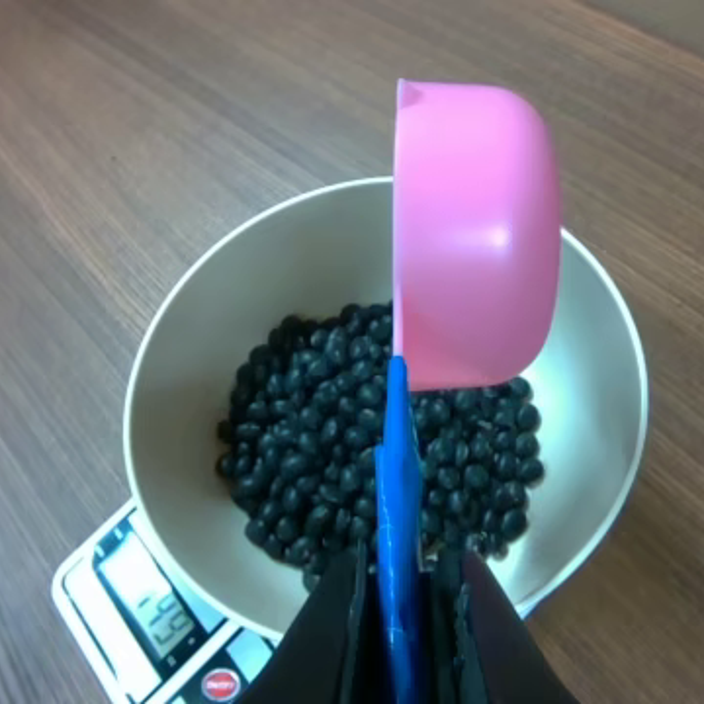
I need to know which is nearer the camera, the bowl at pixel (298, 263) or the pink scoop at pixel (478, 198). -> the pink scoop
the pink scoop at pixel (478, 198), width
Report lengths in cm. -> 3.6 centimetres
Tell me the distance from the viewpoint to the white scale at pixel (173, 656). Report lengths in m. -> 0.248 metres
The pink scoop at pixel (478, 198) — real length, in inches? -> 2.7 inches
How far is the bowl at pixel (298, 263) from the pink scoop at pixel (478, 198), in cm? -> 14.1 centimetres
